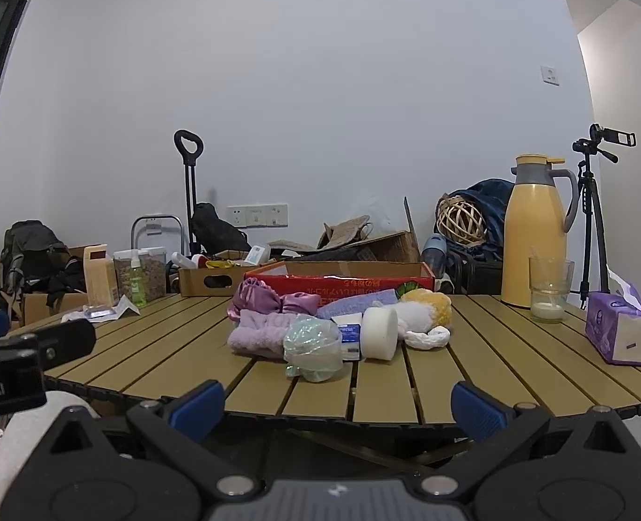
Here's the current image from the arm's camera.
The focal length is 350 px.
Is the purple tissue pack at (628, 334) at less than 60 centimetres from the camera? Format: JSON
=> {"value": true}
Of the tripod at (598, 218) and the point at (421, 37), which one is farther from the camera? Format: JSON
=> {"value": "point at (421, 37)"}
Camera-to-wooden slat table at (478, 348) range, in centimetres? Format: JSON
=> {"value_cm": 41}
